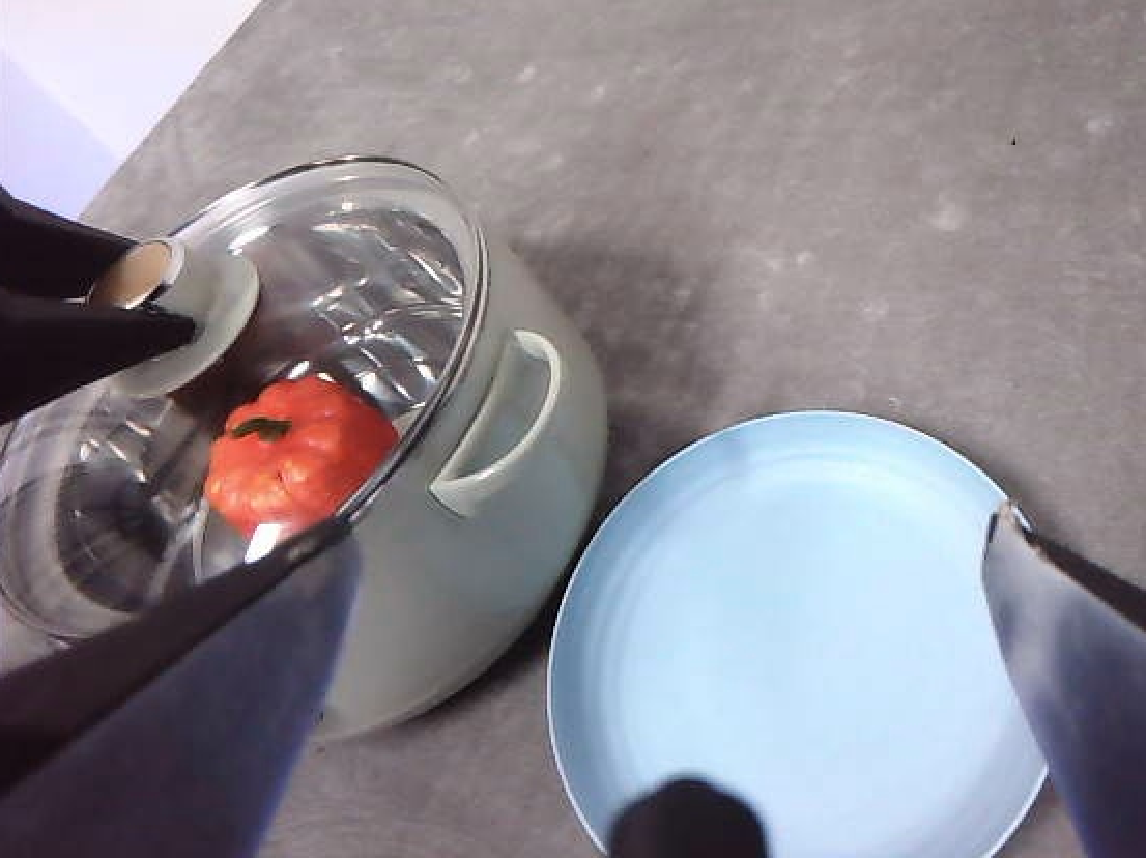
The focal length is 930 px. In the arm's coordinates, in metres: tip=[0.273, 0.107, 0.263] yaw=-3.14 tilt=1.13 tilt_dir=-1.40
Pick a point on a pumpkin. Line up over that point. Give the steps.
Pumpkin: at (299, 450)
Where the gripper would land: below the picture
Gap right in the picture ≈ -0.214 m
Gap up in the picture ≈ 0.163 m
Picture right, in the arm's axes = (cos(yaw), sin(yaw)) = (cos(-3.14), sin(-3.14)) = (-1.000, -0.002)
Picture up, in the arm's axes = (-sin(yaw), cos(yaw)) = (0.002, -1.000)
Move = gap right · picture right + gap up · picture up = -0.214 · (-1.000, -0.002) + 0.163 · (0.002, -1.000) = (0.214, -0.163) m
Target = tip + move = (0.273, 0.107) + (0.214, -0.163) = (0.487, -0.056) m
Distance to move = √(0.214² + (-0.163)²) = 0.269 m
Lined up before moving (within 0.02 m)? 0.269 ≥ 0.02, so no
